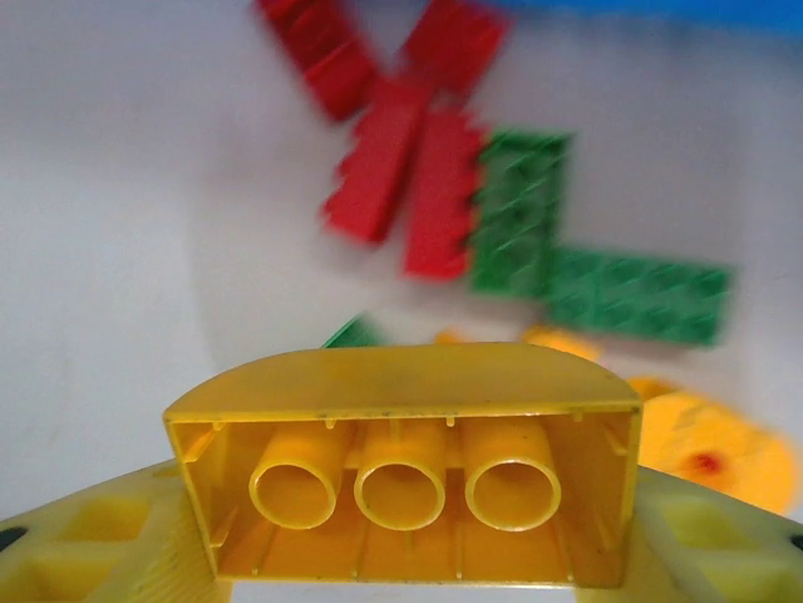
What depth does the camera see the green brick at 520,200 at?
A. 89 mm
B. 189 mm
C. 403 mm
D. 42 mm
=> B
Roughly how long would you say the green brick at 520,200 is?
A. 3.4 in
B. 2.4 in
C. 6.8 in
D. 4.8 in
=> B
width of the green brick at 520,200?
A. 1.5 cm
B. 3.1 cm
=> B
